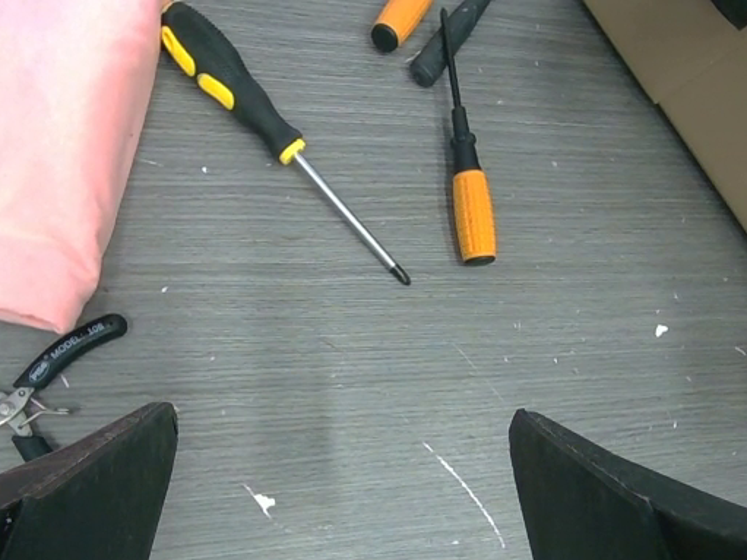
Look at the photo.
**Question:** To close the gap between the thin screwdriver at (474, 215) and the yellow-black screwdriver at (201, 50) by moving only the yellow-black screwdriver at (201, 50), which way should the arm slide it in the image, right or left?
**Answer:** right

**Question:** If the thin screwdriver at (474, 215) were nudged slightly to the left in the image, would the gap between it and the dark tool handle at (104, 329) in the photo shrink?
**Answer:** yes

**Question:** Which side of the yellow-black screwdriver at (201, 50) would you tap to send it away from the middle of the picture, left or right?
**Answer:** right

